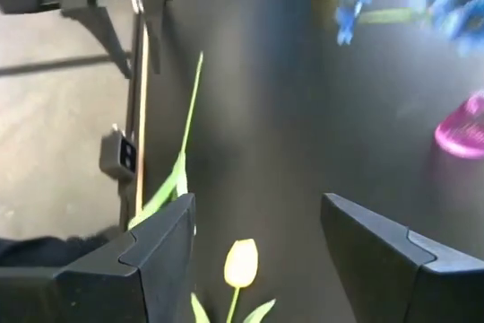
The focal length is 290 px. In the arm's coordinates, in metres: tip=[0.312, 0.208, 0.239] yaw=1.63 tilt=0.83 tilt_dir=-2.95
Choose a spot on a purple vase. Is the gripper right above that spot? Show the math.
Purple vase: pixel (475, 130)
Going straight down, the gripper lands at: (279, 272)
Offset right in the image: about 0.224 m
Offset up in the image: about 0.138 m
Image right, in the arm's axes = (cos(yaw), sin(yaw)) = (cos(1.63), sin(1.63)) = (-0.059, 0.998)
Image up, in the arm's axes = (-sin(yaw), cos(yaw)) = (-0.998, -0.059)
Move = offset right * image right + offset up * image up = 0.224 * (-0.059, 0.998) + 0.138 * (-0.998, -0.059) = (-0.151, 0.215) m
Target = tip + move = (0.312, 0.208) + (-0.151, 0.215) = (0.161, 0.423) m
Distance to move = sqrt((-0.151)^2 + 0.215^2) = 0.263 m
Lined up (within 0.02 m)? 0.263 >= 0.02, so no
